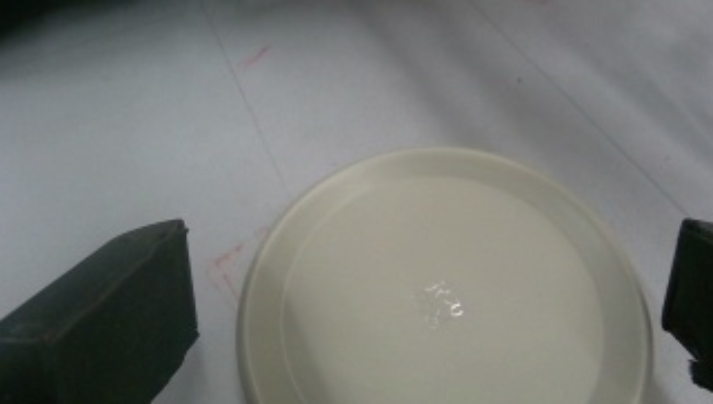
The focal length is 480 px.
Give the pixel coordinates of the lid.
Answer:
[447,309]

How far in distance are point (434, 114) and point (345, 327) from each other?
7.3 centimetres

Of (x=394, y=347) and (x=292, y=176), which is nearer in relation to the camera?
(x=394, y=347)

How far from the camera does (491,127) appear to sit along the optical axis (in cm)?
14.5

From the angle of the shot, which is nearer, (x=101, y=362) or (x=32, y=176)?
(x=101, y=362)

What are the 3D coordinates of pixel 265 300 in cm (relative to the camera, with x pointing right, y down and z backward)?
(-2.1, 2.3, -11.4)

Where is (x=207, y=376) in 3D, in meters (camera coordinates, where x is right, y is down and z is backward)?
(-0.034, 0.040, -0.111)

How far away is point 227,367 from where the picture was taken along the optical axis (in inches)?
4.41

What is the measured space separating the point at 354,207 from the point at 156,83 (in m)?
0.090

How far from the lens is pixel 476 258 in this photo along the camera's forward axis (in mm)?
121

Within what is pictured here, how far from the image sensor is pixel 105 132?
0.159 meters

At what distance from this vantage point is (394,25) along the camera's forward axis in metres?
0.177

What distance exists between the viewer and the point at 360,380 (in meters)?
0.107

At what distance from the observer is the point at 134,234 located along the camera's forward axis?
0.268 ft

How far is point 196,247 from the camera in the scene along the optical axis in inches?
5.16

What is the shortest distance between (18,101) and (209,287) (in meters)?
0.106

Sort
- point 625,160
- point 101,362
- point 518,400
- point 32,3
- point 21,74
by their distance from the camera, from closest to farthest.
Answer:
point 101,362, point 518,400, point 625,160, point 21,74, point 32,3

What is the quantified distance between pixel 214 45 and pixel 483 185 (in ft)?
0.367
